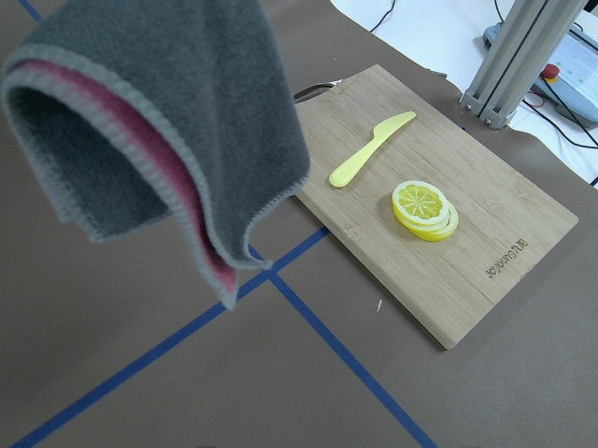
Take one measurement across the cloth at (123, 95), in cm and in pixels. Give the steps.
Real span ≈ 13.3 cm
Edges: (21, 45), (303, 184)
Span in the image = √((303 - 21)² + (184 - 45)²) = 314 px
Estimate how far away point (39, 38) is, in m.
0.126
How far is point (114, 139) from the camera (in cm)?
13.1
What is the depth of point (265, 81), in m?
0.195
